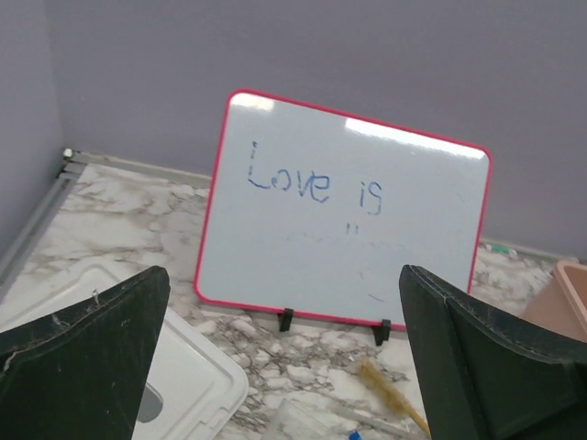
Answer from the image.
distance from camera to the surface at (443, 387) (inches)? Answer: It's roughly 4.2 in from the lens.
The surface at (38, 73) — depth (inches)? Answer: Around 23.0 in.
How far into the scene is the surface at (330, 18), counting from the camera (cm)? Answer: It's about 57.7 cm away.
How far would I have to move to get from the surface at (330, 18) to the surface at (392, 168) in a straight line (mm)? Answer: That's roughly 235 mm.
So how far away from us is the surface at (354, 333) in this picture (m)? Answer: I'd estimate 0.601 m.
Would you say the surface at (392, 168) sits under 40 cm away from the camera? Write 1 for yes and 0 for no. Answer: 0
